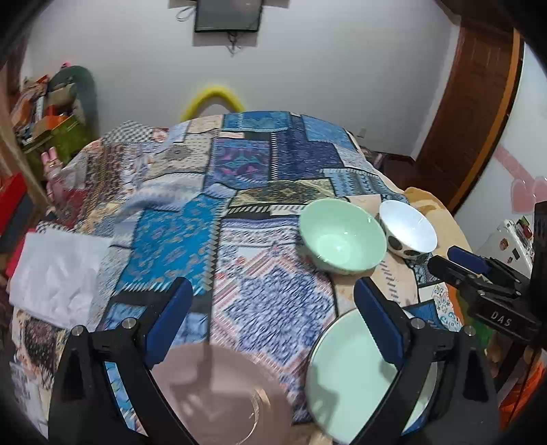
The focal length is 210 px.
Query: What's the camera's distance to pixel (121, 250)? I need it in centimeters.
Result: Approximately 39 cm
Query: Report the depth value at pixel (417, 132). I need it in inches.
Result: Approximately 70 in
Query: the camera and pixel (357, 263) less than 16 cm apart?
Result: No
